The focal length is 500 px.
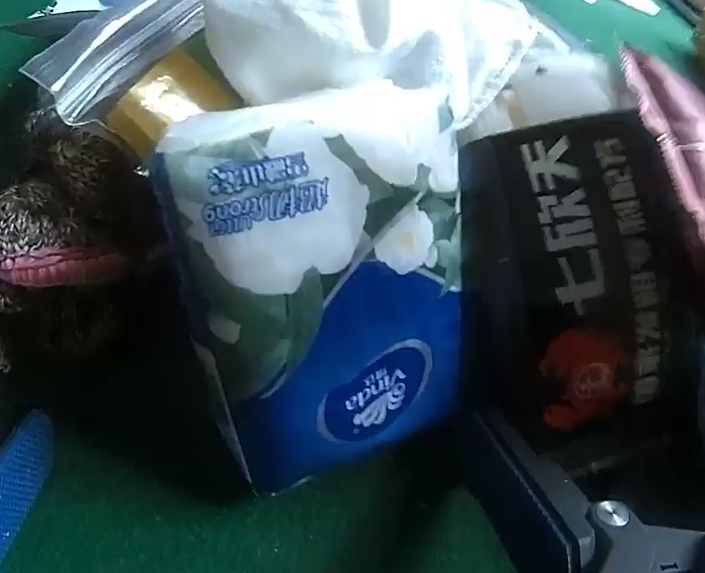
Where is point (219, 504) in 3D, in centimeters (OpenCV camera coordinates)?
(-2.9, 5.1, 10.6)

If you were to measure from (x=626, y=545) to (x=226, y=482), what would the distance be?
0.087m

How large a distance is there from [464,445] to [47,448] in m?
0.098

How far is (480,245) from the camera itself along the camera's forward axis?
109 millimetres

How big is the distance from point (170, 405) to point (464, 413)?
71 millimetres

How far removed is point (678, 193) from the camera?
0.315ft

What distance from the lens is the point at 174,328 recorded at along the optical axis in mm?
126

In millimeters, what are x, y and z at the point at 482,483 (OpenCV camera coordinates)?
(30, 43, 102)

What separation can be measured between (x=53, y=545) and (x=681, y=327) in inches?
5.93

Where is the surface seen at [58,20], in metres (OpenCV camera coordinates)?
(-0.094, -0.089, 0.127)

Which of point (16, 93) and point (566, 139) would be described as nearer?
point (566, 139)

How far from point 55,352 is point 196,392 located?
3.8cm

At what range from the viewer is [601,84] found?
0.376ft

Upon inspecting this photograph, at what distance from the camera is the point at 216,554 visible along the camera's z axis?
0.099 meters

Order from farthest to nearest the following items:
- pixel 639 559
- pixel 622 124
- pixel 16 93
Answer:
pixel 16 93 > pixel 622 124 > pixel 639 559

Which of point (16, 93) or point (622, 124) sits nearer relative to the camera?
point (622, 124)

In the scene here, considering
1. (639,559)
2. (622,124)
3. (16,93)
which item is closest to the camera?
(639,559)

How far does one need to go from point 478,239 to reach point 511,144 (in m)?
0.023

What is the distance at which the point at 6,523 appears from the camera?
71 millimetres

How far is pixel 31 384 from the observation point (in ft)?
0.354

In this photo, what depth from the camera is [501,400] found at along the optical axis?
0.367 feet

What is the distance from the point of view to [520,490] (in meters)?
0.084
